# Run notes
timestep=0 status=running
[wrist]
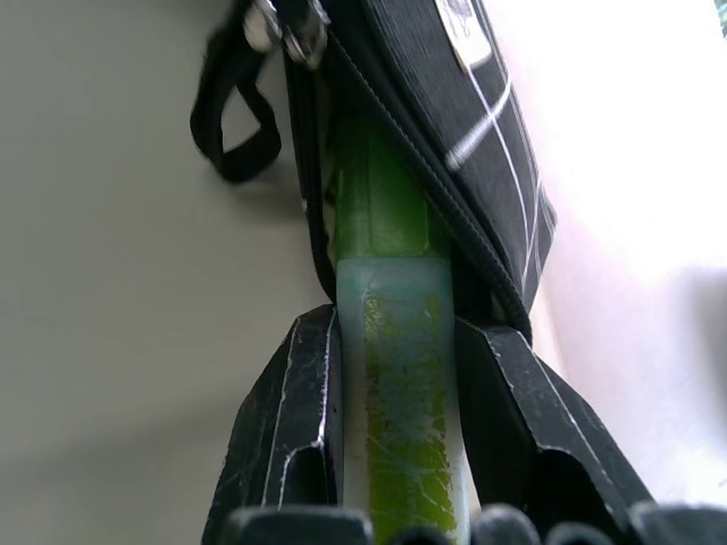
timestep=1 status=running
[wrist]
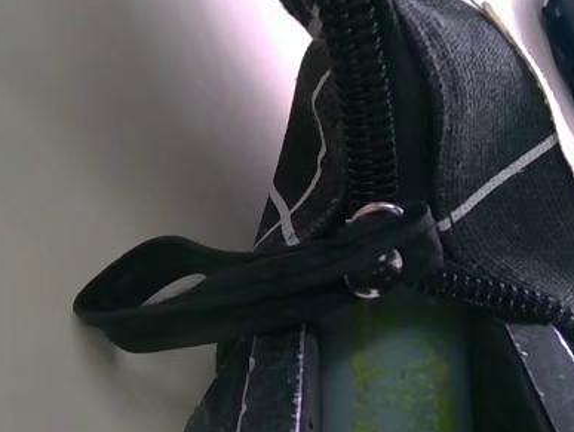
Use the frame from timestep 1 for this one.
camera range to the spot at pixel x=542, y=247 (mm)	82
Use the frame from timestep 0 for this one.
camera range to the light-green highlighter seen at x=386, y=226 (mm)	88
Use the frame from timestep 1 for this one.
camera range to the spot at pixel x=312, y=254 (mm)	73
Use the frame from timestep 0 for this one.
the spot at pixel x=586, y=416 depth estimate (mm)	63
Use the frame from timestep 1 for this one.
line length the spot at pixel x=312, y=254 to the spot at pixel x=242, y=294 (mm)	10
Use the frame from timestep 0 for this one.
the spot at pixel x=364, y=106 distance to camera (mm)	79
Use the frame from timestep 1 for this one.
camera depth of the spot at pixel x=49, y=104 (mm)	115
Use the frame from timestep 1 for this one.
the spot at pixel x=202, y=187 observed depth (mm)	131
